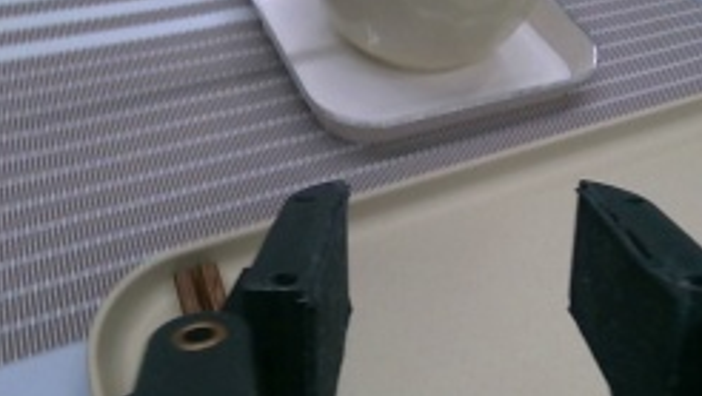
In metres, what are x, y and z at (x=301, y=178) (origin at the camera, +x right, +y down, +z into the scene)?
(-0.020, -0.008, 0.253)

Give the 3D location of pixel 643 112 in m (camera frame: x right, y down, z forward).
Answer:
(0.133, -0.039, 0.272)

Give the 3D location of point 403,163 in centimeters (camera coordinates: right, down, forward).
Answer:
(2.3, -1.4, 26.2)

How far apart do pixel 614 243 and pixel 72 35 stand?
0.288m

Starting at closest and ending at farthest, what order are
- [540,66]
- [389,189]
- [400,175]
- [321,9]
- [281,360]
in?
1. [281,360]
2. [389,189]
3. [400,175]
4. [540,66]
5. [321,9]

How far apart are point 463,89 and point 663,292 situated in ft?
0.757

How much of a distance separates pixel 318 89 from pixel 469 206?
0.297 feet

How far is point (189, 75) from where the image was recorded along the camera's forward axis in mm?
290

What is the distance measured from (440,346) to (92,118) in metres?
0.173

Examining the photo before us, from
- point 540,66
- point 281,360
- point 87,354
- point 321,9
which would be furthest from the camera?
point 321,9

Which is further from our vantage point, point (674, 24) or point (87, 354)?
point (674, 24)

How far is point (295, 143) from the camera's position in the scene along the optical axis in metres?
0.265

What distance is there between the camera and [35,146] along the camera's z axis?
25.6 centimetres

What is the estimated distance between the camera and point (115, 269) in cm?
22.1

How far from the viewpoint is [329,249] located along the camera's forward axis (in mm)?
87

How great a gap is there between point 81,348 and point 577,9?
1.009 feet

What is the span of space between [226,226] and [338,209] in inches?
5.76

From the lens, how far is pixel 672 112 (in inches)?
11.00

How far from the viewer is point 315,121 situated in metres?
0.275

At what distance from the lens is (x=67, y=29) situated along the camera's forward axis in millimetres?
305

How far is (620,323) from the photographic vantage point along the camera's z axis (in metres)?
0.082

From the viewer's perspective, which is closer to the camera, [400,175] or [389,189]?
[389,189]

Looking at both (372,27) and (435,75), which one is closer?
(372,27)
